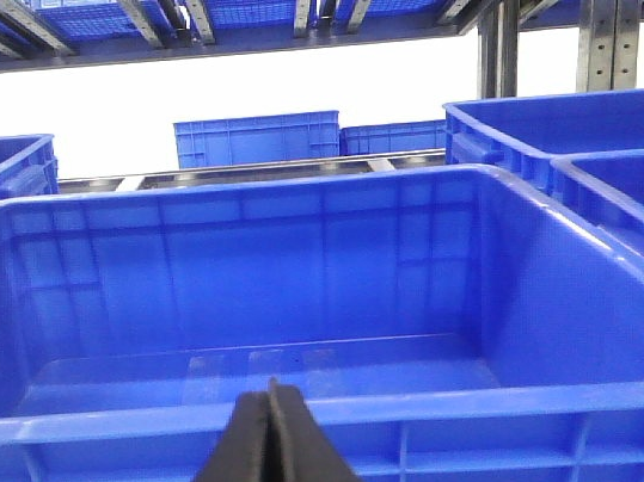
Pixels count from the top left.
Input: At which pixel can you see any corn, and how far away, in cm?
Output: Can't see any corn
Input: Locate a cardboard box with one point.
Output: Cardboard box not found
